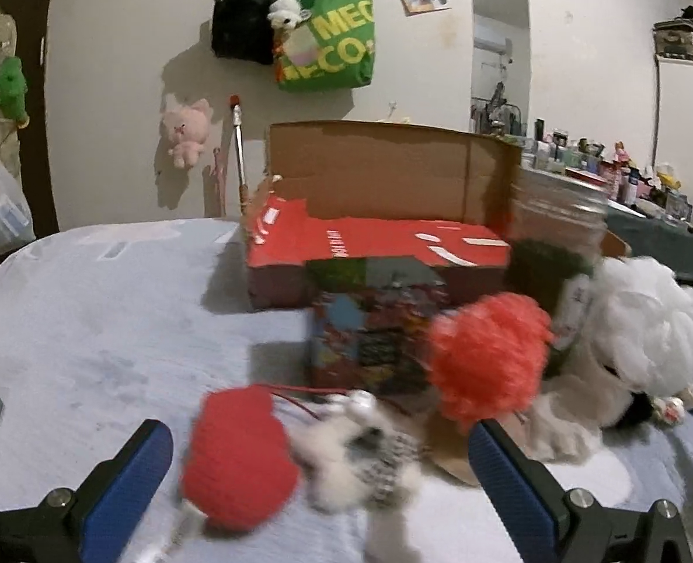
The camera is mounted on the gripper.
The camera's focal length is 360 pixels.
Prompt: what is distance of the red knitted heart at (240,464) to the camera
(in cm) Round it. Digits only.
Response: 11

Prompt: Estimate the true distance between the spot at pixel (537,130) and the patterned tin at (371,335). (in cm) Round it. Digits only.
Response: 159

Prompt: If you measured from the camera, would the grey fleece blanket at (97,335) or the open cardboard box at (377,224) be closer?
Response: grey fleece blanket

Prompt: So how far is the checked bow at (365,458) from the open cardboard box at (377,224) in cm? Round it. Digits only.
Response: 38

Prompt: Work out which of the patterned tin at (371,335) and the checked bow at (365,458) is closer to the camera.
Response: checked bow

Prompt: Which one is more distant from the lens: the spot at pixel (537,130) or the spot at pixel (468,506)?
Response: spot at pixel (537,130)

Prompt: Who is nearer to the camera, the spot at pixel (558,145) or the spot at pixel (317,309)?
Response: spot at pixel (317,309)

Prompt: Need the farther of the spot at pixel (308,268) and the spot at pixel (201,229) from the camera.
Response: spot at pixel (201,229)

